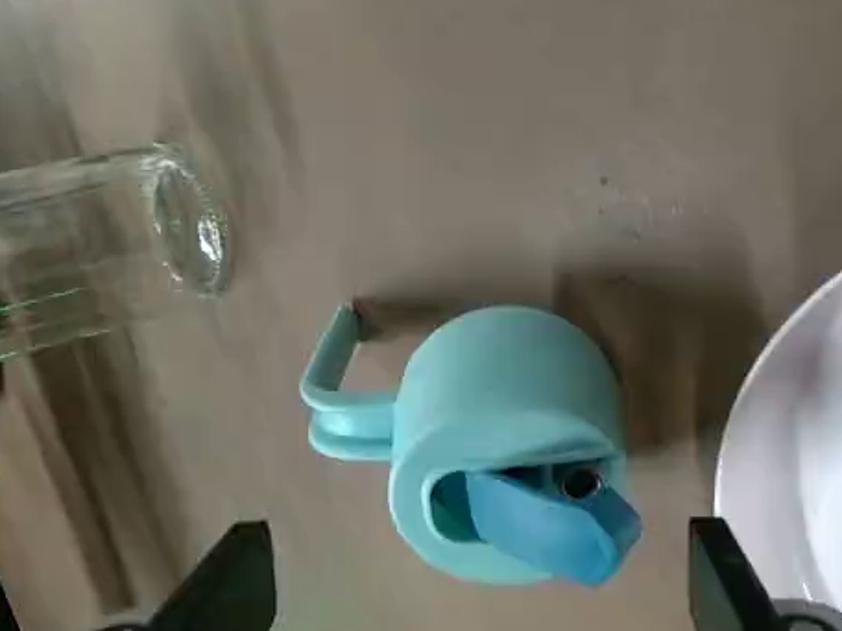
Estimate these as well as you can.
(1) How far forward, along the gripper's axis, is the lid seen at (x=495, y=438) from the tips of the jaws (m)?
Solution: About 0.011 m
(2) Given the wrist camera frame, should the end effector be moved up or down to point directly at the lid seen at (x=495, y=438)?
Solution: Up
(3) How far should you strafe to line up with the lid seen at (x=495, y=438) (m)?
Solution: Right by 0.002 m
